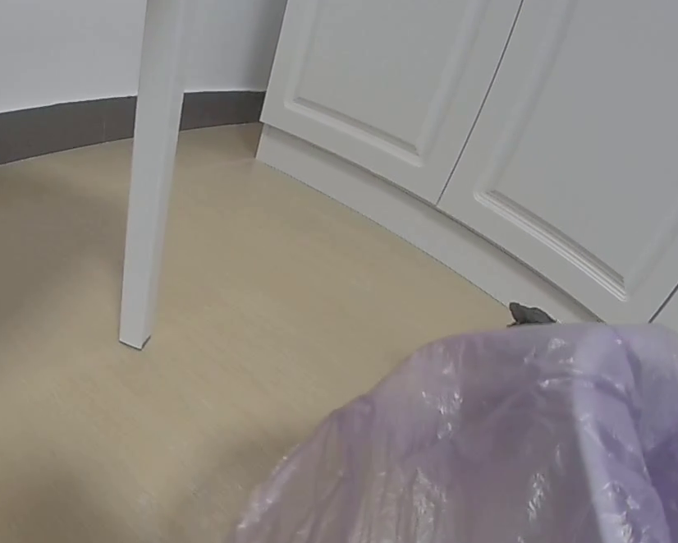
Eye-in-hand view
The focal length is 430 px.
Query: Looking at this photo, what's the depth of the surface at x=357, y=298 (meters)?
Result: About 0.607 meters.
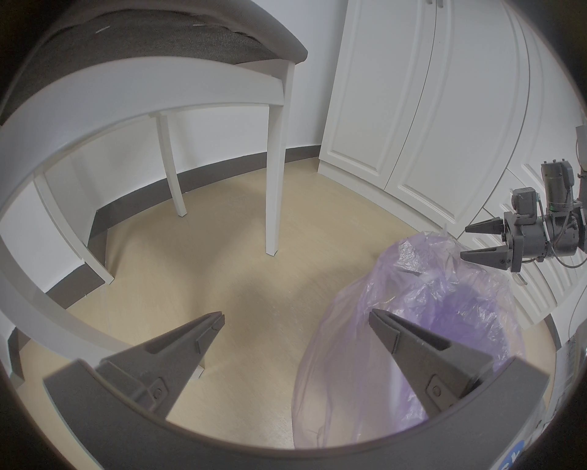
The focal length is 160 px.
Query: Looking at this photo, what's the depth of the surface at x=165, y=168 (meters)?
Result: About 0.372 meters.
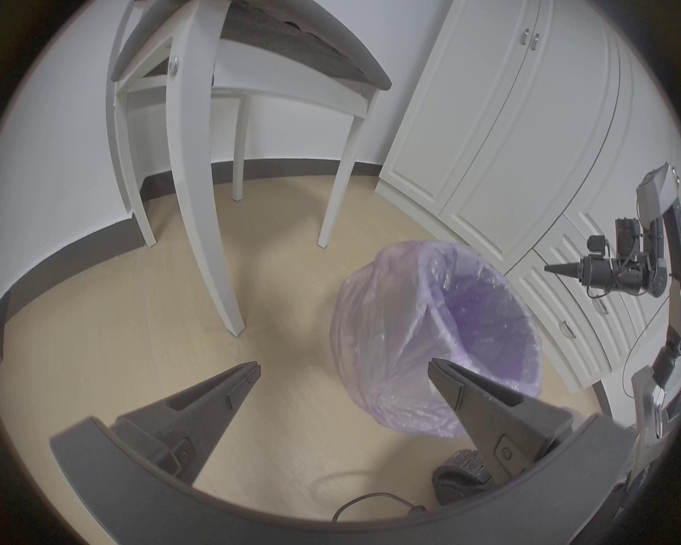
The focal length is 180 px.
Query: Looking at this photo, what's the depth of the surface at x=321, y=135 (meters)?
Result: About 0.750 meters.
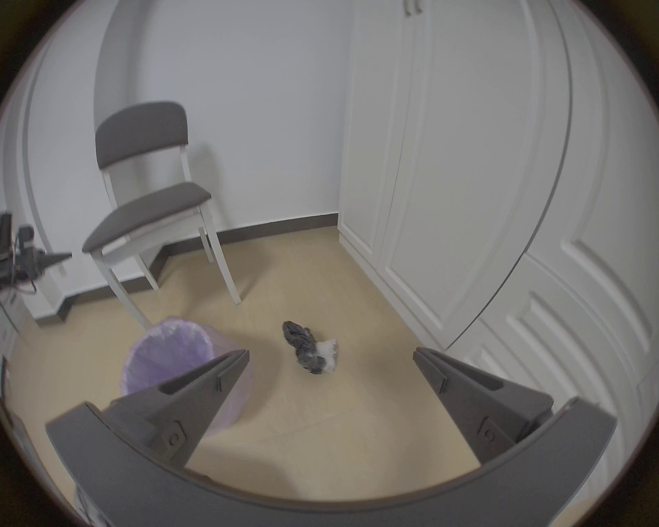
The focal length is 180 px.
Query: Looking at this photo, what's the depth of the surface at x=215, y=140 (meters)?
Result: About 0.667 meters.
